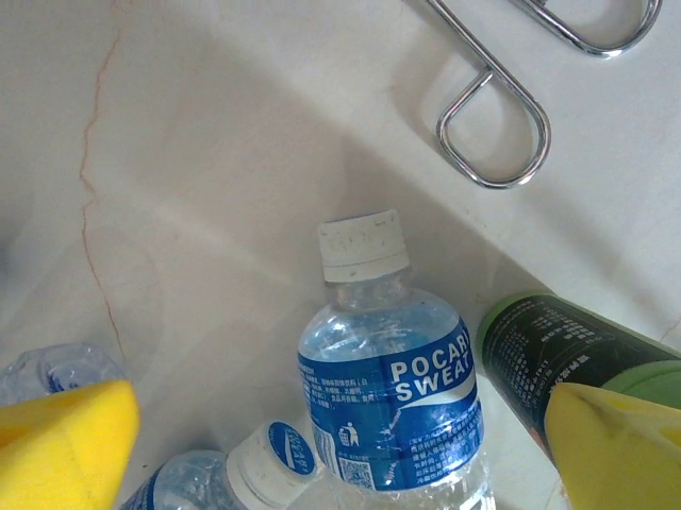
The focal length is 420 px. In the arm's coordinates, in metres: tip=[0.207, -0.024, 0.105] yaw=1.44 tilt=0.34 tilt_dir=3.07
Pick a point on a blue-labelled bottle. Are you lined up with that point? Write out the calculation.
Blue-labelled bottle: pixel (393, 400)
Going straight down, the gripper lands at: (346, 341)
Gap right in the picture ≈ 0.014 m
Gap up in the picture ≈ -0.014 m
Picture right, in the arm's axes = (cos(yaw), sin(yaw)) = (cos(1.44), sin(1.44)) = (0.130, 0.991)
Picture up, in the arm's axes = (-sin(yaw), cos(yaw)) = (-0.991, 0.130)
Move = gap right × picture right + gap up × picture up = 0.014 × (0.130, 0.991) + (-0.014) × (-0.991, 0.130) = (0.016, 0.012) m
New position = tip + move = (0.207, -0.024) + (0.016, 0.012) = (0.223, -0.012) m
Distance to move = √(0.016² + 0.012²) = 0.02000 m
Lined up (within 0.02 m)? 0.02000 ≥ 0.02, so no
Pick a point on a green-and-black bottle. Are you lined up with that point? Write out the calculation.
Green-and-black bottle: pixel (547, 340)
Going straight down, the gripper lands at: (346, 341)
Gap right in the picture ≈ 0.067 m
Gap up in the picture ≈ 0.000 m
Picture right, in the arm's axes = (cos(yaw), sin(yaw)) = (cos(1.44), sin(1.44)) = (0.130, 0.991)
Picture up, in the arm's axes = (-sin(yaw), cos(yaw)) = (-0.991, 0.130)
Move = gap right × picture right + gap up × picture up = 0.067 × (0.130, 0.991) + 0.000 × (-0.991, 0.130) = (0.009, 0.066) m
New position = tip + move = (0.207, -0.024) + (0.009, 0.066) = (0.216, 0.042) m
Distance to move = √(0.009² + 0.066²) = 0.067 m
Lined up (within 0.02 m)? 0.067 ≥ 0.02, so no
